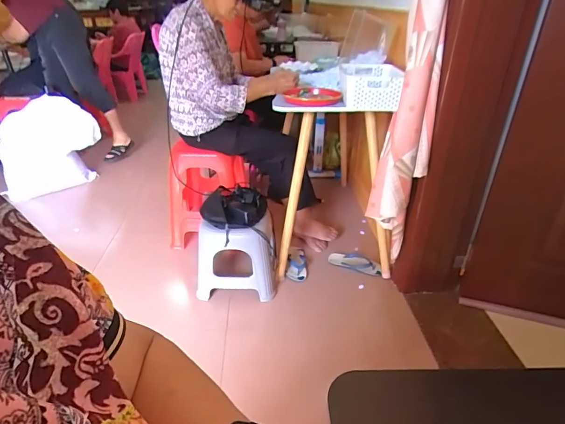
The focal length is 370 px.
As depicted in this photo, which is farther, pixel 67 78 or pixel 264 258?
pixel 67 78

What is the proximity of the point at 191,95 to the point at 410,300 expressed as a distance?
1.205 m

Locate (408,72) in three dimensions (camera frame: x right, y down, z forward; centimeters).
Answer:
(36.5, -40.5, 107.9)

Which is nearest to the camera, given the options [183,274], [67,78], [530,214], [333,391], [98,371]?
[98,371]

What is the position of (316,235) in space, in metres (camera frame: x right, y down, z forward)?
(0.164, 0.112, 1.797)

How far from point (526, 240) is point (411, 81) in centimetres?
71.8

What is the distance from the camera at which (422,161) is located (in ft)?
3.955

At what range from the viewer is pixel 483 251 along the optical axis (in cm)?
140.7

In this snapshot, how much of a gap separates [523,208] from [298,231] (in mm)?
923

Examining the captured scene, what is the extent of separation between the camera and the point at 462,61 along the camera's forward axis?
1075mm

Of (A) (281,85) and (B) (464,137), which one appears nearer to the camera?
(B) (464,137)

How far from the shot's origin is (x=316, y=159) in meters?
2.508

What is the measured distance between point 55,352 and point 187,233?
62.17 inches

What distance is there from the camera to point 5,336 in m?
0.179

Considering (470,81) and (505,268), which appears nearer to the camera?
(470,81)

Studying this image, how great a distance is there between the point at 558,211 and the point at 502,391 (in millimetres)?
1153

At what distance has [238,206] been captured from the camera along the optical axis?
1.428 metres

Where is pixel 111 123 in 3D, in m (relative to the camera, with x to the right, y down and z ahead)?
(-1.184, -0.610, 2.578)

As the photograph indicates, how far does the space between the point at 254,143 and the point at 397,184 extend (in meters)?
0.646

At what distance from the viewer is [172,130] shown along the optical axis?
159.4 cm

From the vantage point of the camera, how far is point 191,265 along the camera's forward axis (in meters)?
1.882

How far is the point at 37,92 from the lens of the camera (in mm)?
2321

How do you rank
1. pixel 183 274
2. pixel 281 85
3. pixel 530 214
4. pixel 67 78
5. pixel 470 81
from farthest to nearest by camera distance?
pixel 67 78 > pixel 183 274 > pixel 281 85 > pixel 530 214 > pixel 470 81
